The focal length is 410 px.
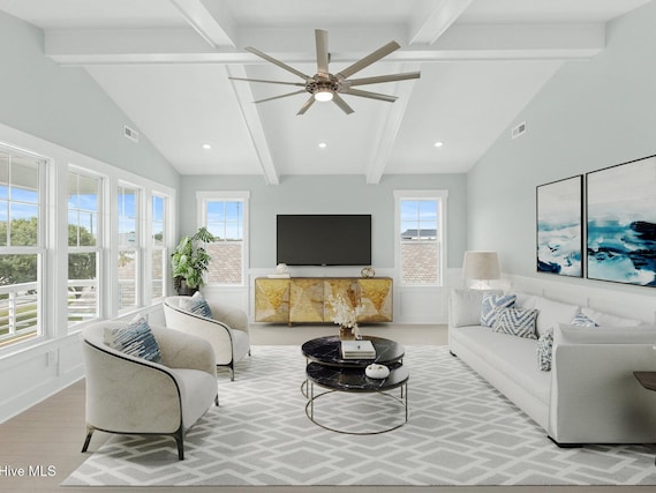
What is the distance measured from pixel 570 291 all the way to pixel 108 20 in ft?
16.7

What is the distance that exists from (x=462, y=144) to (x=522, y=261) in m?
2.02

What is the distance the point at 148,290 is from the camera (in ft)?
19.5

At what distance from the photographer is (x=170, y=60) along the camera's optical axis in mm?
3844

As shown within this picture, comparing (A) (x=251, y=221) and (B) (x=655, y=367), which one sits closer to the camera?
(B) (x=655, y=367)

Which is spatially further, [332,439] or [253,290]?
[253,290]

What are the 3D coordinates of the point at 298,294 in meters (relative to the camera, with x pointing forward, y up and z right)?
(6.94, -0.81, -0.51)

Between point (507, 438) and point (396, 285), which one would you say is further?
point (396, 285)

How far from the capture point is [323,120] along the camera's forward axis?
18.3 feet

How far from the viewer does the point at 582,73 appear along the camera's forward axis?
411 cm

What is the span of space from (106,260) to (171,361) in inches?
90.3

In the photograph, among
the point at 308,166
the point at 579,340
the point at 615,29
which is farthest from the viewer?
the point at 308,166

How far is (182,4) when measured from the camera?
2.92 meters

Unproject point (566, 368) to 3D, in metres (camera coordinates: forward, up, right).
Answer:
(2.76, -0.81, 1.58)

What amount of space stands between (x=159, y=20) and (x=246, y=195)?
3962 mm

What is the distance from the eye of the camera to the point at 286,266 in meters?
7.26

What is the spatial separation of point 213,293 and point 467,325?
441cm

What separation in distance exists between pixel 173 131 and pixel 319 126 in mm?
2071

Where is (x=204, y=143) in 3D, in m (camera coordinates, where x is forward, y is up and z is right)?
(6.23, 1.56, -1.88)

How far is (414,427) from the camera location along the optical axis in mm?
3118

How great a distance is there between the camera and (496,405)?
3559mm

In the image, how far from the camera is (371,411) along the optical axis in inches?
135

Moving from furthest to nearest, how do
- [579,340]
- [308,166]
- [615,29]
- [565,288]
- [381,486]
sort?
[308,166] → [565,288] → [615,29] → [579,340] → [381,486]
